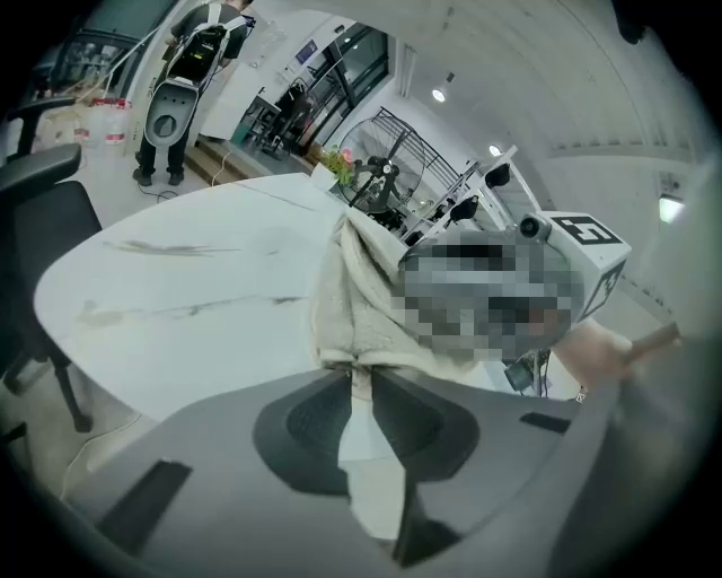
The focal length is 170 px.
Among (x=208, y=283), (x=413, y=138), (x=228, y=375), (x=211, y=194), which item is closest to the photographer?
(x=228, y=375)

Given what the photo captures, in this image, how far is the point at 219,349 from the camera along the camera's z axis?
72 millimetres

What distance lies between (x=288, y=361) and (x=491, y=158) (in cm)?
208.9

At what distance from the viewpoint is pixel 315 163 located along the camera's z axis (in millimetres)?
4582

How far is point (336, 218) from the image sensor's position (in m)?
0.394

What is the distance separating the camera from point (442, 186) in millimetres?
5551

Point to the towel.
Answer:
(362, 306)

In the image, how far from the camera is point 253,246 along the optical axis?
0.140 meters

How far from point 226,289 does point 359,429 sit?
0.125 m

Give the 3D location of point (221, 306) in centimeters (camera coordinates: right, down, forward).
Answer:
(-8.5, 1.3, 8.7)

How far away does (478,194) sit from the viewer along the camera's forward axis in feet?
3.605

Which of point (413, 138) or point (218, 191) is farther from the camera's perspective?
point (413, 138)

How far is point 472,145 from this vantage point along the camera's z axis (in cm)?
457.8

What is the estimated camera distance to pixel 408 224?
2.381 metres

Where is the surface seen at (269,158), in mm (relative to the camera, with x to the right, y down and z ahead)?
(-1499, -2076, 2222)

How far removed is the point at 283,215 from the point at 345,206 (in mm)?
431

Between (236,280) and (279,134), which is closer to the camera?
(236,280)

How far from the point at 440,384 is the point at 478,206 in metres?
1.674
